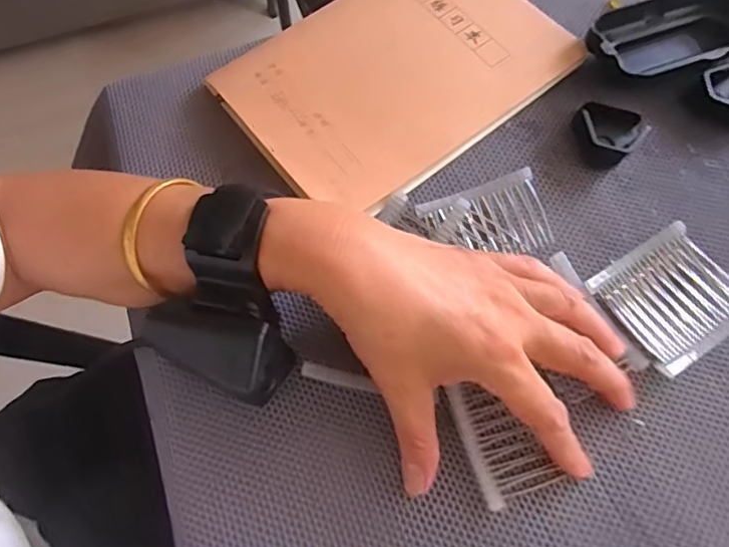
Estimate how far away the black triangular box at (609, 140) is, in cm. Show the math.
Endpoints: (572, 130), (647, 130)
Actual size ≈ 4.4 cm
Size in the image = 647 - 572 = 75 px
Focal length ≈ 560 px
Depth = focal length × actual size / size in the image = 560 × 4.4 / 75 = 32.9 cm
